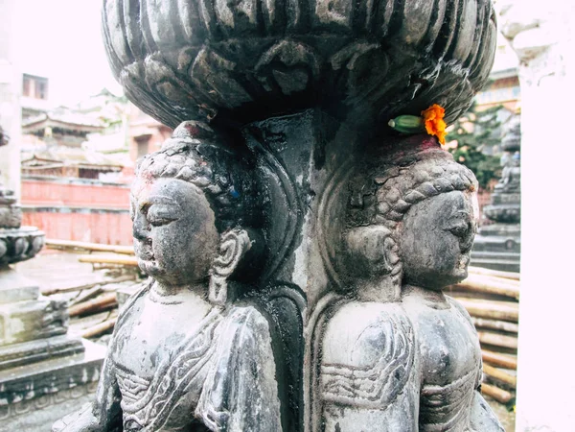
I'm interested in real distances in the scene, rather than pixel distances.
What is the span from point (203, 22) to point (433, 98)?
20.1 inches

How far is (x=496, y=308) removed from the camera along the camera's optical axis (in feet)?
10.9

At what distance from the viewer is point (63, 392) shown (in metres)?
2.38

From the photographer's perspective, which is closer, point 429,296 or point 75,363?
point 429,296

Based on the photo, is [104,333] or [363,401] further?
[104,333]

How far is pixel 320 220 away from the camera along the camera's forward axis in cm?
97

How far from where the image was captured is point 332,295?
3.25 feet

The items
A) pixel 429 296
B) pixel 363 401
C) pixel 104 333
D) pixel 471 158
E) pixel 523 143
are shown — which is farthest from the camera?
pixel 471 158

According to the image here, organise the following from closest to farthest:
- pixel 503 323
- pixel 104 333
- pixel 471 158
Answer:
pixel 503 323 → pixel 104 333 → pixel 471 158

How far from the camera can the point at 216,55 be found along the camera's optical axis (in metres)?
0.83

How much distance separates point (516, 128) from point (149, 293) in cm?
648

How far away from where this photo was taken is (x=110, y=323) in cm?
404

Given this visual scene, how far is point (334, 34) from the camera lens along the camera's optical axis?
2.56ft

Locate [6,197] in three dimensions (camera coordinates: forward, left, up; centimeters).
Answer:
(276, 165, 11)

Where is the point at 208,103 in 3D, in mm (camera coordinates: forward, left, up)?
(967, 163, 233)

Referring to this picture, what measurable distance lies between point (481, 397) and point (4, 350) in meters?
2.25

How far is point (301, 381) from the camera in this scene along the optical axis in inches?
35.3

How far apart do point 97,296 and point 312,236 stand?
4.45m

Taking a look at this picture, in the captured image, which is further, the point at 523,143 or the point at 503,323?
the point at 503,323

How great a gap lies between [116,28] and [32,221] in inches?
410

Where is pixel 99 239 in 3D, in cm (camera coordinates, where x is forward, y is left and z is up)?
(1124, 452, -56)

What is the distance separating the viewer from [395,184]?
99cm

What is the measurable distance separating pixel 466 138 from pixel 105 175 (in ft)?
42.0
